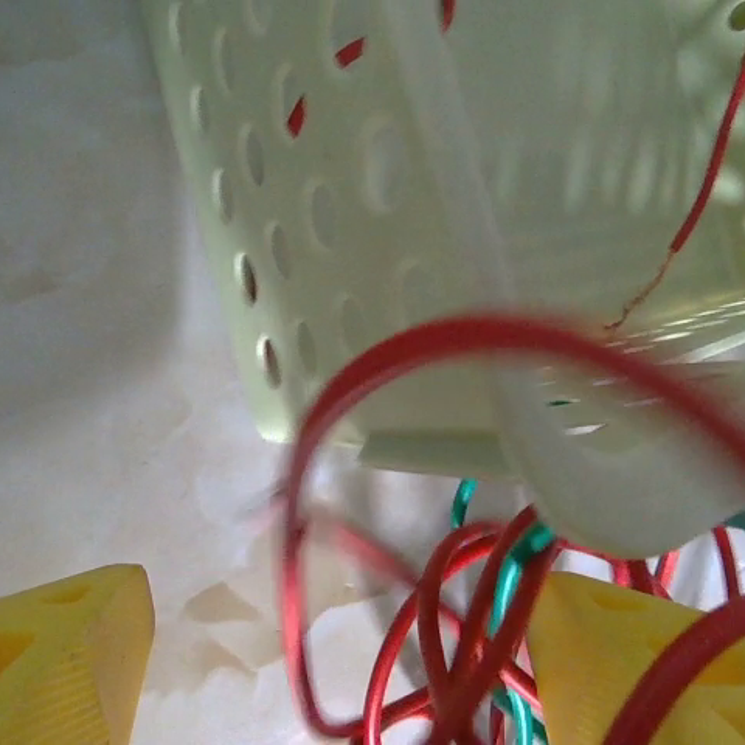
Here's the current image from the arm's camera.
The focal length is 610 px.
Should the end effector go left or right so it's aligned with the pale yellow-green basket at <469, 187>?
Right.
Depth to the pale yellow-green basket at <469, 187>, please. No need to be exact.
5 centimeters.
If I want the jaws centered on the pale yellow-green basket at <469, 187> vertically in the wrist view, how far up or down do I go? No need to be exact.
Up: 6 centimeters.
